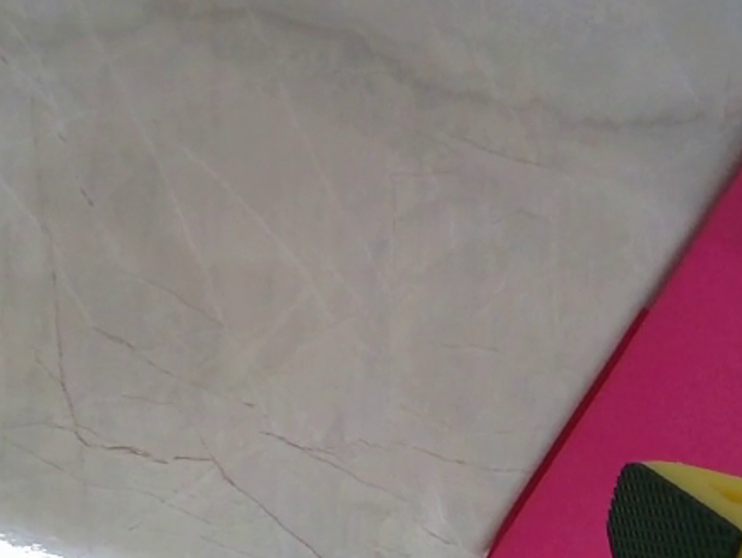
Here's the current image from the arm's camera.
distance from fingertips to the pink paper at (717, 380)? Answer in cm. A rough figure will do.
19 cm.
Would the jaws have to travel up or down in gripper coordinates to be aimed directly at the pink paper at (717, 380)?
Down.
